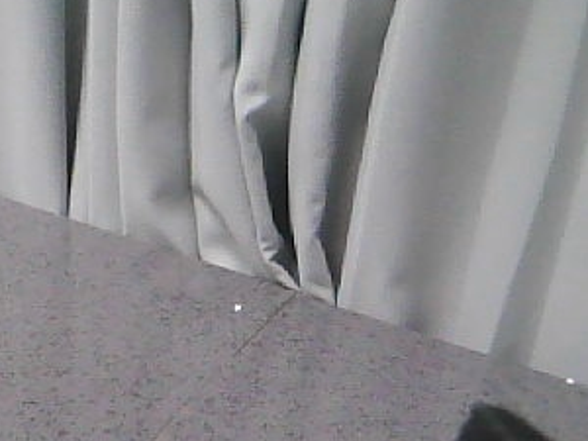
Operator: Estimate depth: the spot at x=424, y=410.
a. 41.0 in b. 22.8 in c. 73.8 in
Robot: b
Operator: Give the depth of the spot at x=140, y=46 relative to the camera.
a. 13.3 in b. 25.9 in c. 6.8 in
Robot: b
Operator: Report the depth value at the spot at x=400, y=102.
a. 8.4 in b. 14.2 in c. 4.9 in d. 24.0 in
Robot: d
